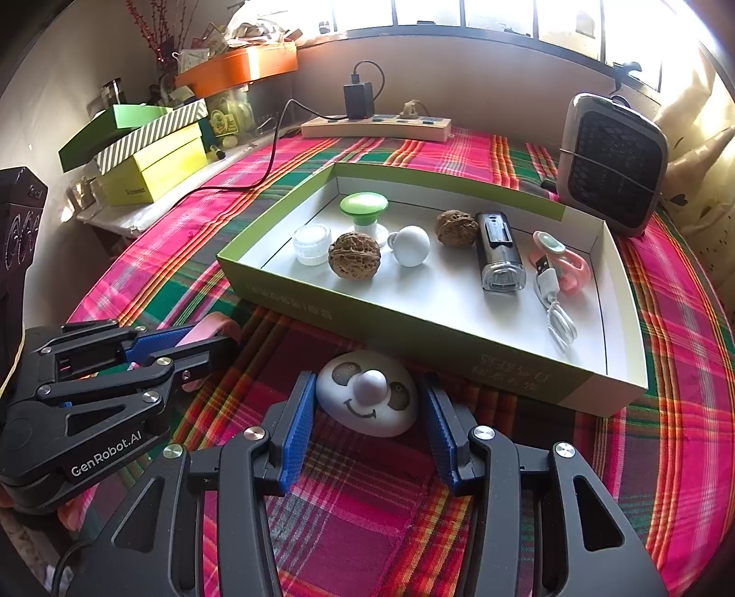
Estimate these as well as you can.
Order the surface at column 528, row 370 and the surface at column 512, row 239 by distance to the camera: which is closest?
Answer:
surface at column 528, row 370
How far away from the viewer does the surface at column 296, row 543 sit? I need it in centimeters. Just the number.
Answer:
8.6
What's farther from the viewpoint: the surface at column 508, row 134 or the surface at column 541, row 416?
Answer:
surface at column 508, row 134
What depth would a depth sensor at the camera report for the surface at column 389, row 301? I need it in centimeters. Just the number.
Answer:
16.4
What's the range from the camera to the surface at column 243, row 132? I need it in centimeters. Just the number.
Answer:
46.9
